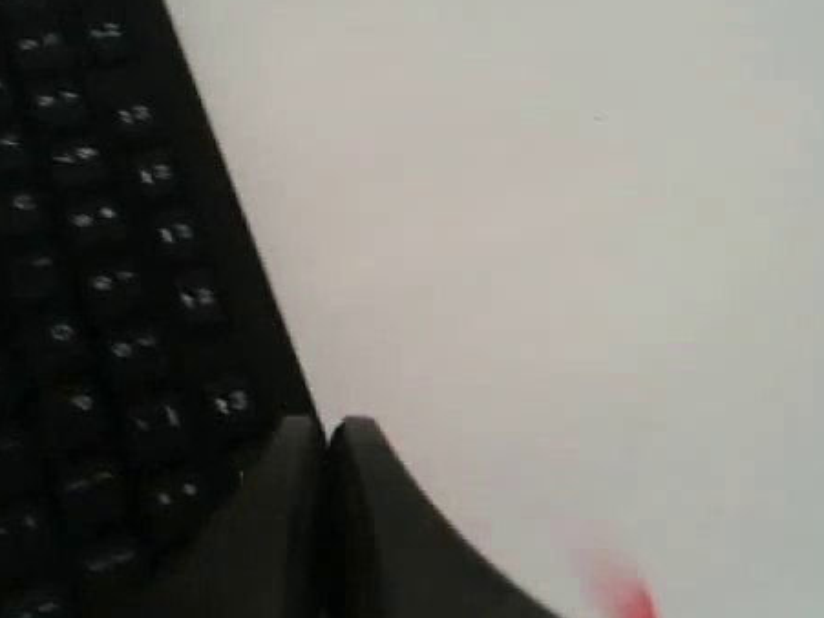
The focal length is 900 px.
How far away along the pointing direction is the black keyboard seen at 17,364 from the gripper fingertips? About 105 millimetres
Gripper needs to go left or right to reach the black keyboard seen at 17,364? Left
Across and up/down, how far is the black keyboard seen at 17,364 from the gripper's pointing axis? 75 millimetres to the left, 26 millimetres down
